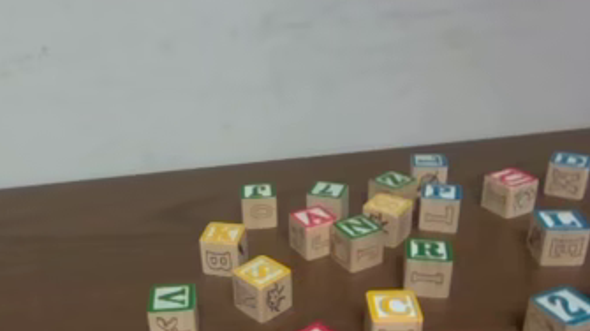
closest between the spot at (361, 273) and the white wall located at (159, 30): spot at (361, 273)
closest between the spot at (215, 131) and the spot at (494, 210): spot at (494, 210)
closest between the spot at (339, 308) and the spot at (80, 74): spot at (339, 308)
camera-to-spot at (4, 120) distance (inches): 22.2
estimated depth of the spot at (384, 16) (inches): 23.6
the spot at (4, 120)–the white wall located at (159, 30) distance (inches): 7.5
